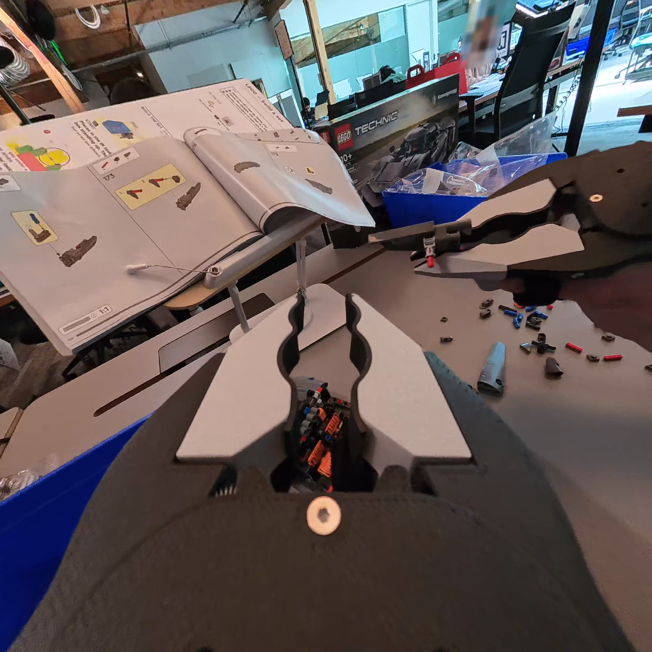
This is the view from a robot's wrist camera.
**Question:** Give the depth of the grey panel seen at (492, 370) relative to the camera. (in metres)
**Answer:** Its depth is about 0.314m.

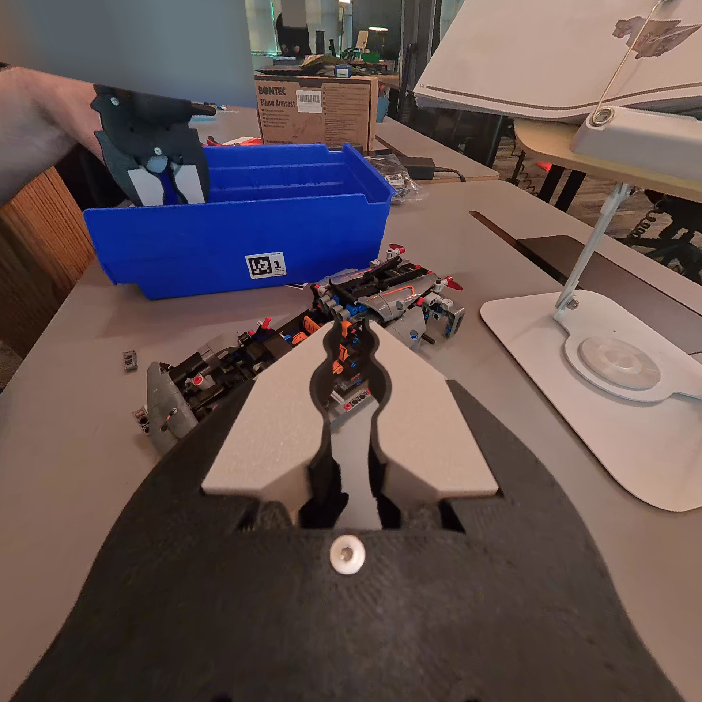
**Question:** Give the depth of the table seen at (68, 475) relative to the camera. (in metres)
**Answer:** Its depth is about 0.197m.

